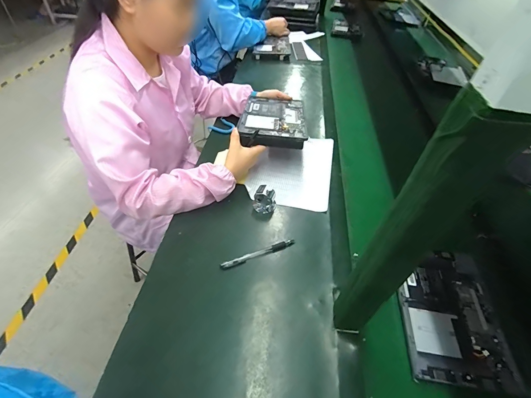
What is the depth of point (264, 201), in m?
0.642
